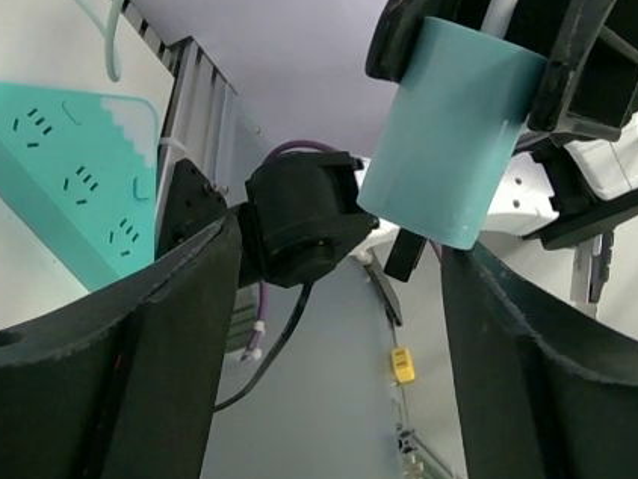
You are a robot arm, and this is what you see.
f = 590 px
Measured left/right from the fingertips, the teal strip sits 0.17 m left.
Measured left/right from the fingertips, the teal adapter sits 0.02 m right.
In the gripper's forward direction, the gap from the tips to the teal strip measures 0.12 m.
